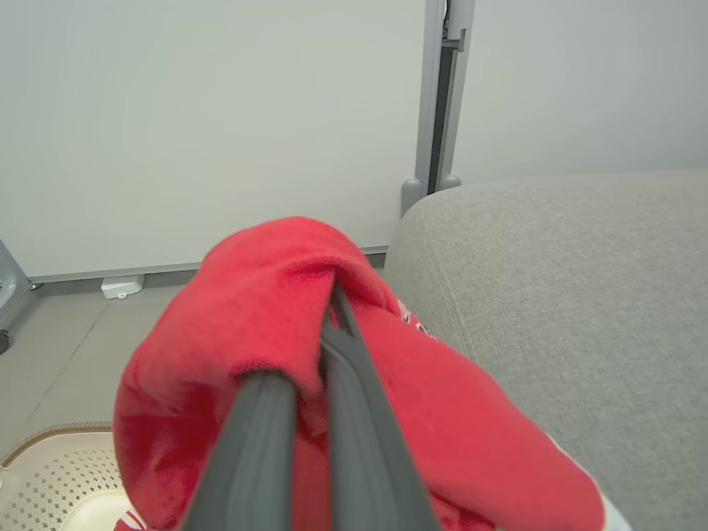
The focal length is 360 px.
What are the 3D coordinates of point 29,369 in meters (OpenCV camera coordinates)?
(-0.674, 0.219, 0.664)

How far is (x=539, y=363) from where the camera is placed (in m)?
0.253

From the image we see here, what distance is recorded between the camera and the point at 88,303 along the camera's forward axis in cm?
82.2

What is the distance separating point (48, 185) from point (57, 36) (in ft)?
0.967

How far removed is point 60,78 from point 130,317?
502 millimetres

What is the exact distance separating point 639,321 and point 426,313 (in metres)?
0.153

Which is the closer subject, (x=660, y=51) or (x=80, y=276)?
(x=660, y=51)

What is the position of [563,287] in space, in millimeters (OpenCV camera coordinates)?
(163, 18, 298)

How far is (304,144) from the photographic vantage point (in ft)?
2.227

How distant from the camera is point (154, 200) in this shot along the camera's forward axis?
0.711 metres

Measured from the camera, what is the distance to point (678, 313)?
265mm

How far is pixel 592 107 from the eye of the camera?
69.6cm

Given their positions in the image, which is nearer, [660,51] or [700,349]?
[700,349]

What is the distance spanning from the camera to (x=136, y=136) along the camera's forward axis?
62.9 cm

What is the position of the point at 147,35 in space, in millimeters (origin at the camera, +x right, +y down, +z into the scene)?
(-334, -375, 538)

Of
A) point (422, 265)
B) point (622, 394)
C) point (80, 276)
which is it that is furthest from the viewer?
point (80, 276)

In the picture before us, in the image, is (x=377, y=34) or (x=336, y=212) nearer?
(x=377, y=34)

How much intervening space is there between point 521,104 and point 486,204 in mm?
375

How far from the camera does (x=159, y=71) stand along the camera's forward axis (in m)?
0.572

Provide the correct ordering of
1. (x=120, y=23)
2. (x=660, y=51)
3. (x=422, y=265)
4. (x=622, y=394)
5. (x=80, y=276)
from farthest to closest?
(x=80, y=276), (x=660, y=51), (x=120, y=23), (x=422, y=265), (x=622, y=394)

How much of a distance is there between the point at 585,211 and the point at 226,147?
57.9cm

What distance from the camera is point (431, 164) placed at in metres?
0.755

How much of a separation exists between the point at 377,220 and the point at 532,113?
0.351 m
